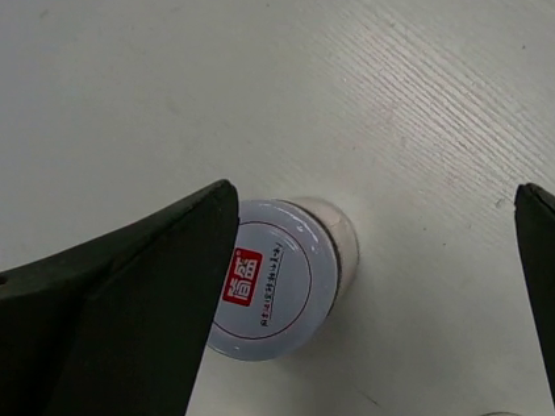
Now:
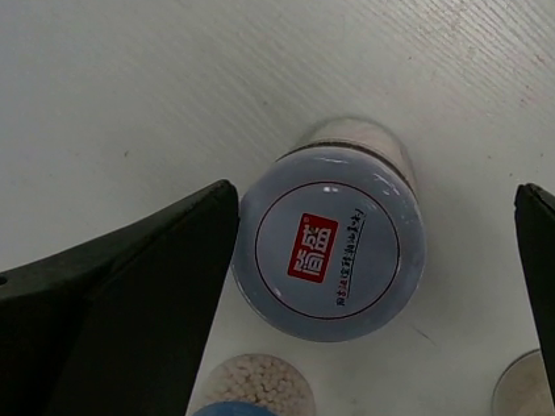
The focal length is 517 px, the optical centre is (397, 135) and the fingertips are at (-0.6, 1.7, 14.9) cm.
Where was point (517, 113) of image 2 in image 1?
[446, 190]
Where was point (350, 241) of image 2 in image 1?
[272, 270]
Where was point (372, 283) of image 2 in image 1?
[289, 307]
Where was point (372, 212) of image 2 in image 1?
[290, 246]
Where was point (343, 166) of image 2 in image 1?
[268, 209]
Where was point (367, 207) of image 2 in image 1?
[285, 241]
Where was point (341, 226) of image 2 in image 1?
[265, 257]
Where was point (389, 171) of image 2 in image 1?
[307, 217]
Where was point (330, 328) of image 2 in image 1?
[256, 347]
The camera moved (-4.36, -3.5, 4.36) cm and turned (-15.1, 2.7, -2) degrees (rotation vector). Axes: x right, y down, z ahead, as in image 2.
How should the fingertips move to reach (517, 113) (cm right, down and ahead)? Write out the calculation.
Match in image 1: (446, 190)
Lens distortion: small
With the camera's turn undone = (446, 190) rotated by (15.1, -2.7, 2) degrees = (422, 54)
Disparity in x = 422 - 517 = -95 px
Pixels from centre = 422 - 397 = 25 px
Depth = (focal length · move right - pixels from centre · move ahead) / disparity = (517 · (-4.36) - 25 · 4.36) / (-95) = (-2254.12 - 109) / (-95) = -2363.12 / (-95) = 24.9 cm
Right of the camera = (x - centre x) · depth / focal length = (517 - 397) · 24.9 / 517 = 5.8 cm
Down from the camera = (y - centre y) · depth / focal length = (113 - 135) · 24.9 / 517 = -1.1 cm
Offset = (right, down, depth) - fingertips = (5.8, -1.1, 24.9) - (-0.6, 1.7, 14.9) = (6.4, -2.8, 10.0) cm
Between the fingers? no
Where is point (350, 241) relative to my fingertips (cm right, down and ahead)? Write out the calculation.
Match in image 1: (272, 270)
Lens distortion: small
With the camera's turn undone = (272, 270) rotated by (15.1, -2.7, 2) degrees = (248, 127)
Disparity in y = 127 - 241 = -114 px
Pixels from centre = 127 - 135 = -8 px
Depth = (focal length · move down - pixels from centre · move ahead) / disparity = (517 · (-3.5) - (-8) · 4.36) / (-114) = (-1809.5 - (-34.88)) / (-114) = -1774.62 / (-114) = 15.6 cm
Right of the camera = (x - centre x) · depth / focal length = (350 - 397) · 15.6 / 517 = -1.4 cm
Down from the camera = (y - centre y) · depth / focal length = (241 - 135) · 15.6 / 517 = 3.2 cm
Offset = (right, down, depth) - fingertips = (-1.4, 3.2, 15.6) - (-0.6, 1.7, 14.9) = (-0.8, 1.5, 0.7) cm
Between the fingers? maybe
